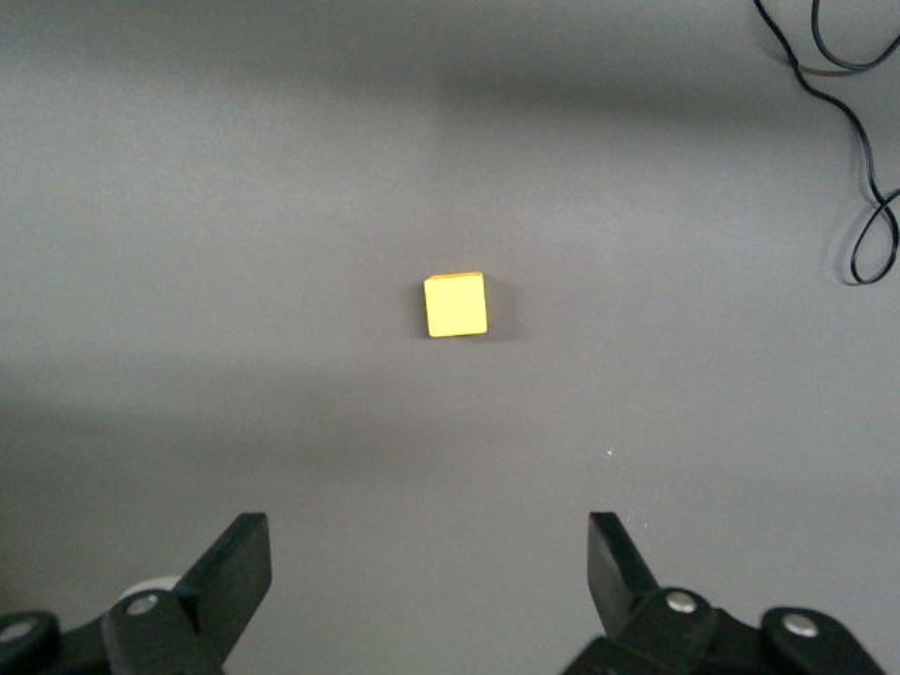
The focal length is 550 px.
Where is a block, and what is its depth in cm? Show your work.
Position in the image: (454, 296)
Edges: (453, 275), (458, 335)
Span in pixels = √((458 − 453)² + (335 − 275)²) = 60 px
Real span ≈ 5.2 cm
Depth = focal length × real span ÷ span in pixels = 550 × 5.2 ÷ 60 = 47.7 cm
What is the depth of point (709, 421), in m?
0.523
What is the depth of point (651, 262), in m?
0.500
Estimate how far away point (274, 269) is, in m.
0.518
